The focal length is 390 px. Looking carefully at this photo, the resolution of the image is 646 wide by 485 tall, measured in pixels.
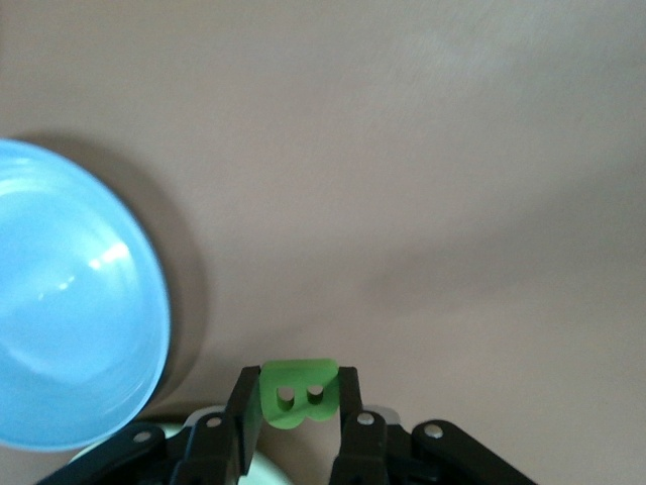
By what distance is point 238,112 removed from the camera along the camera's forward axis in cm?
22.5

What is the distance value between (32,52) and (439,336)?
0.979ft

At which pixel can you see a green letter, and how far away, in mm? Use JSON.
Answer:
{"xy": [297, 391], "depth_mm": 148}

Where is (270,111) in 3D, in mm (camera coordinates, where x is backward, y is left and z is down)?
(-223, 32, -76)

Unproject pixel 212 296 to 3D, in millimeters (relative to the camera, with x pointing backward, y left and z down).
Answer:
(-250, 72, 34)

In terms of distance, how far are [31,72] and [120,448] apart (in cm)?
23.8

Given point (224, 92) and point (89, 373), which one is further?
point (89, 373)

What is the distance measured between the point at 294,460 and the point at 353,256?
150 mm

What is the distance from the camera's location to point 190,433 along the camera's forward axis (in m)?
0.112

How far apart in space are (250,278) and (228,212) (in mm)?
43

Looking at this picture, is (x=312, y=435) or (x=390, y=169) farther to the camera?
(x=312, y=435)

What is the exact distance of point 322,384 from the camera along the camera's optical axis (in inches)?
5.80

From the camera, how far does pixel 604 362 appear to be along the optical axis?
0.231m

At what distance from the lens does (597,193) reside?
21.3cm

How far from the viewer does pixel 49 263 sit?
25.0 centimetres

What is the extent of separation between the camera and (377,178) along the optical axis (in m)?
0.224

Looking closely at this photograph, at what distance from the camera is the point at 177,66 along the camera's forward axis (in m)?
0.223

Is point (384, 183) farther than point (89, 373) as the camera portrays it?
No
